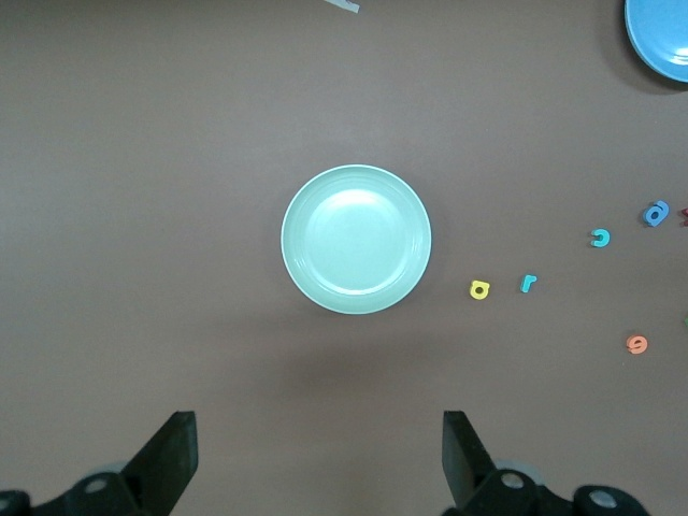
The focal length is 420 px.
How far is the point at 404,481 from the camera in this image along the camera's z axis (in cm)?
61.3

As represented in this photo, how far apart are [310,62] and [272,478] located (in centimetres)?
59.0

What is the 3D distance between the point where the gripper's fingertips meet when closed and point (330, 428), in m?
0.474

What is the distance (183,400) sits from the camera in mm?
598

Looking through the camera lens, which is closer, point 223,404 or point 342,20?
point 342,20

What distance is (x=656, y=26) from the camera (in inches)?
20.94

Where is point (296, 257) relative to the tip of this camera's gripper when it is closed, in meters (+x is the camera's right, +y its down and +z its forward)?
(-0.058, -0.069, 0.392)

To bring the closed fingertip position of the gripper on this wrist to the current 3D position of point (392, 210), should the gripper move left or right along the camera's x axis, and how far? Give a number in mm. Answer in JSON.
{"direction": "right", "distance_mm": 71}

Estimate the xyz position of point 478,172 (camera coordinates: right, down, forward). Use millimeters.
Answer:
(178, -122, 562)

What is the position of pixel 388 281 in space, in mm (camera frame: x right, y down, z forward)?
(56, 25, 569)

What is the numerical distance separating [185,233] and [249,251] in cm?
9.1

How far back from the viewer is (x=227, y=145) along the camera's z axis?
0.557 meters

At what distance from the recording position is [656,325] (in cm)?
58.7

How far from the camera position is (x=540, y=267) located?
57.7 centimetres

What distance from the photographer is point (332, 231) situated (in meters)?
0.563

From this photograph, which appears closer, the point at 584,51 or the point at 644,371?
the point at 584,51

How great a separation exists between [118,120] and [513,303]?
1.947 ft

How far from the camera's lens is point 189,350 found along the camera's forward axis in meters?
0.590

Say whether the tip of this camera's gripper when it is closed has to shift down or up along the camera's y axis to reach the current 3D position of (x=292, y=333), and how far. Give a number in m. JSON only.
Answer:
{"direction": "down", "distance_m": 0.038}

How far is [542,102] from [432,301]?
304 millimetres

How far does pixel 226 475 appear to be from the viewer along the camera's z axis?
612mm

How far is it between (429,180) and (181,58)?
1.198ft

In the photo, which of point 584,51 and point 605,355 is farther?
point 605,355

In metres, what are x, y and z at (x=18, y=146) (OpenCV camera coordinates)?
(-0.442, -0.156, 0.556)

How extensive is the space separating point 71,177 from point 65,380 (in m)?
0.288
